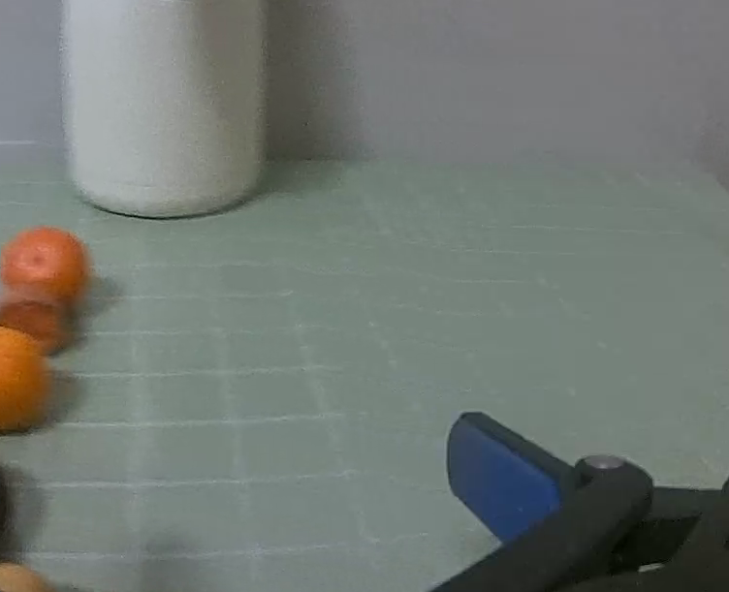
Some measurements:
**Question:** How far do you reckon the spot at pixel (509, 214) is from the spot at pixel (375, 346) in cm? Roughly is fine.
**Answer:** 20 centimeters

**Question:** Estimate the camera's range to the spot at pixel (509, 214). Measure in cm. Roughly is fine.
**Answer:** 48 centimeters

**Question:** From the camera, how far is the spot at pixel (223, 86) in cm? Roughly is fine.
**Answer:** 39 centimeters

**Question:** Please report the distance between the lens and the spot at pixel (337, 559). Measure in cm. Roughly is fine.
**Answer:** 21 centimeters

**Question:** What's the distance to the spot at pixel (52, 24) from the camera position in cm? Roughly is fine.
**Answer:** 45 centimeters

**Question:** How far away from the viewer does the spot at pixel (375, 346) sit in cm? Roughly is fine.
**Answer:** 32 centimeters

